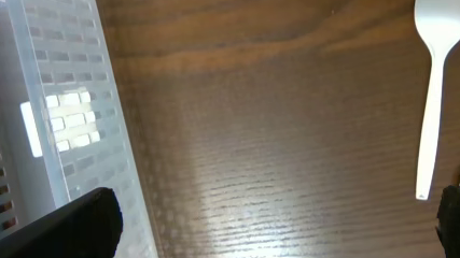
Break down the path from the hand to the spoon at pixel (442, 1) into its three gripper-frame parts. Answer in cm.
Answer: Right by 11.5cm, up by 2.6cm and forward by 17.1cm.
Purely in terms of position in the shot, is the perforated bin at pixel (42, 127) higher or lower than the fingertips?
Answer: Higher.
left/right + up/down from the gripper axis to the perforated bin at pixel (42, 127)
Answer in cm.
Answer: Left by 12.1cm and down by 2.3cm.
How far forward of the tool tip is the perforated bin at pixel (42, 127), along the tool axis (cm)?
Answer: 8.4cm.
